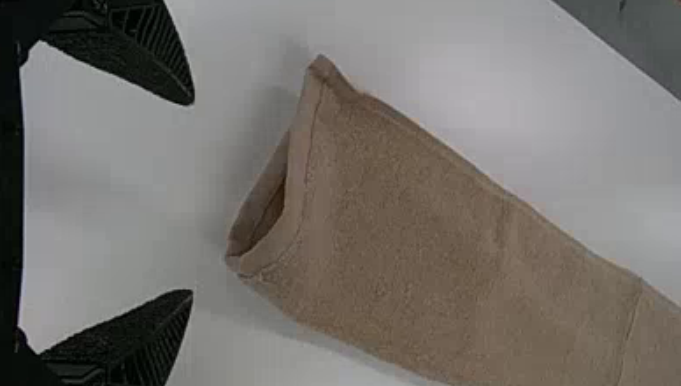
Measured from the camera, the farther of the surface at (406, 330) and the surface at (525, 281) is the surface at (525, 281).
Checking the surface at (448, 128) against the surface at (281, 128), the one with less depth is the surface at (281, 128).
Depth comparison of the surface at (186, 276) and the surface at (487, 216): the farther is the surface at (487, 216).
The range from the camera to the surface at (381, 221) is 282 mm.
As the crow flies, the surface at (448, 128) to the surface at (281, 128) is 142 mm.
